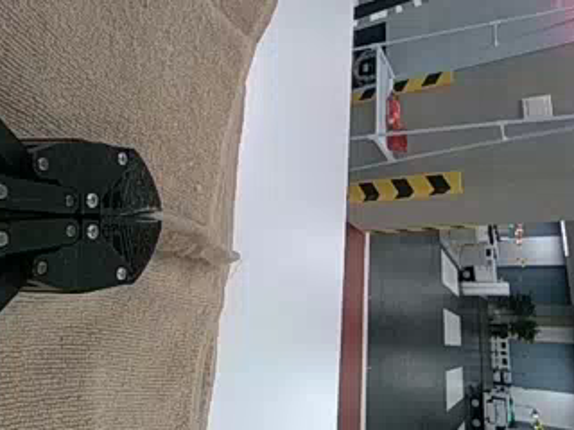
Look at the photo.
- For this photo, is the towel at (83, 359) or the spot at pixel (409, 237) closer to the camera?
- the towel at (83, 359)
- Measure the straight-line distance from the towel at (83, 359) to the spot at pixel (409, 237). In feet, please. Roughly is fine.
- around 15 ft
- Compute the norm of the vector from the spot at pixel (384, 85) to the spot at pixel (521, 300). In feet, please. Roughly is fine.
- around 40 ft
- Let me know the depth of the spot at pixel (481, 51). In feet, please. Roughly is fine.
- around 7 ft
